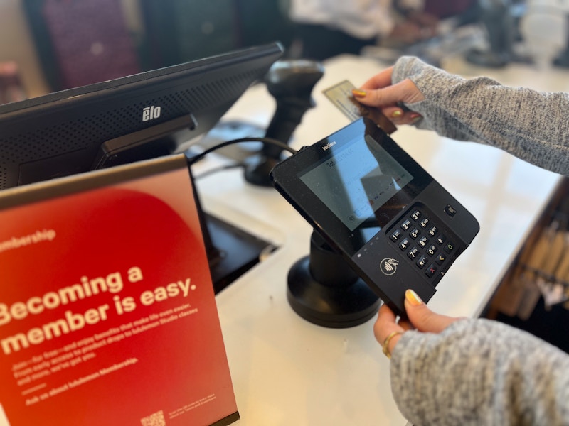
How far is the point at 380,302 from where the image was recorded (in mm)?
643

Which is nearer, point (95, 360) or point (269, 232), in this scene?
point (95, 360)

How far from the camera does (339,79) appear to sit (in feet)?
5.12

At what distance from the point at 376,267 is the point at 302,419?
0.20 meters

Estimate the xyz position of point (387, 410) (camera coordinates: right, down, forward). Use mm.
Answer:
(120, 230, 529)

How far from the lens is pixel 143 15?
228cm

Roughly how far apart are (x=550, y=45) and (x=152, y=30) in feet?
5.86

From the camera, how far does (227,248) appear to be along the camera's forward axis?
0.79 m

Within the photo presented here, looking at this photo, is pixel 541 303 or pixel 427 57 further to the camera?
pixel 427 57

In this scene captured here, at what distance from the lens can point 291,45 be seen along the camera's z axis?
2.61 metres

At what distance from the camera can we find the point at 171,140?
0.63 metres

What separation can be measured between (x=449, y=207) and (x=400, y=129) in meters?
0.65

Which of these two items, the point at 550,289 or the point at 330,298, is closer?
the point at 330,298

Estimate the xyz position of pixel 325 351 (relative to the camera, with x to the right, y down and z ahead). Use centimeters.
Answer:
(5, 18, 60)

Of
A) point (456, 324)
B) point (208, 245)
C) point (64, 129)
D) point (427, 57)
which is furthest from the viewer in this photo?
point (427, 57)

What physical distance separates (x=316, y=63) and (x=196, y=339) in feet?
2.16

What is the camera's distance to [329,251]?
0.61m

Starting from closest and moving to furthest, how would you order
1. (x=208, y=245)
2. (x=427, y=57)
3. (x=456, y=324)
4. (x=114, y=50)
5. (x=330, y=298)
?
1. (x=456, y=324)
2. (x=330, y=298)
3. (x=208, y=245)
4. (x=427, y=57)
5. (x=114, y=50)

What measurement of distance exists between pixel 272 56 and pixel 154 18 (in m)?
1.83

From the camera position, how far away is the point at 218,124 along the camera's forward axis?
121cm

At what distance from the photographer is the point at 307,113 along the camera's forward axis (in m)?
1.30

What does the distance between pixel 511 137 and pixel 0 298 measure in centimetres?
62

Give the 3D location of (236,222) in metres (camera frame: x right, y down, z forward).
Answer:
(-0.09, 0.02, 0.88)
